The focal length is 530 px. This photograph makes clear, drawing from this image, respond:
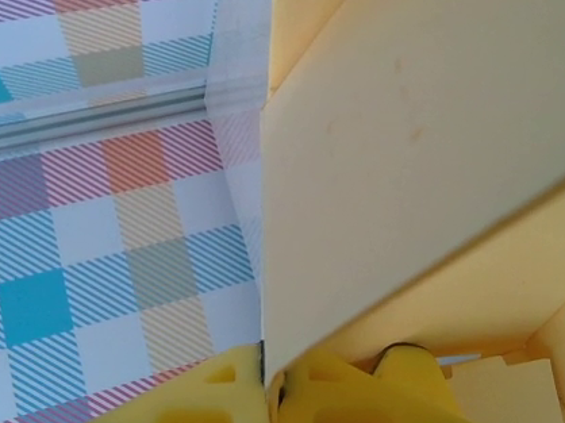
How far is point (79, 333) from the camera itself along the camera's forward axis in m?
0.72

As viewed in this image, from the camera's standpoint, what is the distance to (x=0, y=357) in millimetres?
689

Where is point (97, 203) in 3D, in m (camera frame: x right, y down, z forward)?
(-0.267, -0.012, 0.761)

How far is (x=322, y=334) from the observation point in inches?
2.87

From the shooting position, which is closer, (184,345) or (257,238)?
(257,238)

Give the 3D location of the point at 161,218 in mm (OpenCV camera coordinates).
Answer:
(-178, 9, 776)

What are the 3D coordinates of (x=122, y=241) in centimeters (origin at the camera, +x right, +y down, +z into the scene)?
(-22.9, 4.2, 75.6)

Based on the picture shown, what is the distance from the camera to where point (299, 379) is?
0.259 feet

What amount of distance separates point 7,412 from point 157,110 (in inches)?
17.86

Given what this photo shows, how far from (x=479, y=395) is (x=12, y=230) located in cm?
69.8

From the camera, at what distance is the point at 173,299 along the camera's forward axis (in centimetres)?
75.3

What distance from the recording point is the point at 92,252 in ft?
2.44

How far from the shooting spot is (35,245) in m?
0.73

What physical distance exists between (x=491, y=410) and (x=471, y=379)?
0.01m

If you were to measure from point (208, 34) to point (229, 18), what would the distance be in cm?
15.7

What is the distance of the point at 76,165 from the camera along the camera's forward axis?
767 mm

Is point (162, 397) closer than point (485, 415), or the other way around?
point (162, 397)

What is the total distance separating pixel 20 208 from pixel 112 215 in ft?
0.42

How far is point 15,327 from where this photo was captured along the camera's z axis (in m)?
0.70

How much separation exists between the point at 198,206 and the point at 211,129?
12.6cm

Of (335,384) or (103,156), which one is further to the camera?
(103,156)

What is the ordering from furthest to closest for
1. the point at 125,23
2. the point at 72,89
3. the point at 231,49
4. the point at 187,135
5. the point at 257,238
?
the point at 187,135, the point at 72,89, the point at 257,238, the point at 125,23, the point at 231,49

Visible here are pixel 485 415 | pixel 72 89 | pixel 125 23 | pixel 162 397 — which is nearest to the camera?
pixel 162 397
